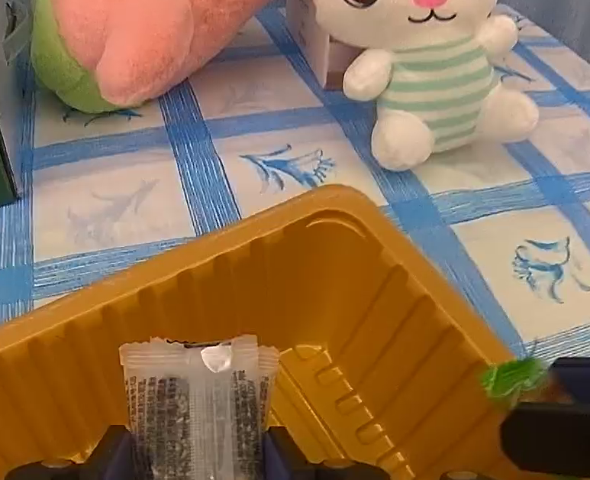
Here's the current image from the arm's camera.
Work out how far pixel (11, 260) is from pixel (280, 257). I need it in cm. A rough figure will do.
about 16 centimeters
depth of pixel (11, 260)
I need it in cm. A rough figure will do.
about 29 centimeters
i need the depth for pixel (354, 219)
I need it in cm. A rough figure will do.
about 23 centimeters
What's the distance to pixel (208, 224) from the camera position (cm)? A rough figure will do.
about 32 centimeters
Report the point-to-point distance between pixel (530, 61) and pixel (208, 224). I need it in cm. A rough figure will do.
about 39 centimeters
